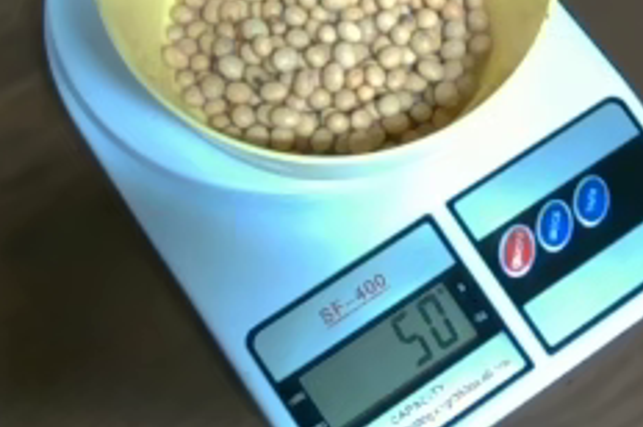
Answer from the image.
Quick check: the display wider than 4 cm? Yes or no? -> no
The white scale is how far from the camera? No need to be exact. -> Looks like 27 cm.
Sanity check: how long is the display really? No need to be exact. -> close to 5 cm
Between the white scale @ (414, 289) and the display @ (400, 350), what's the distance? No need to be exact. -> About 2 cm, straight-line.
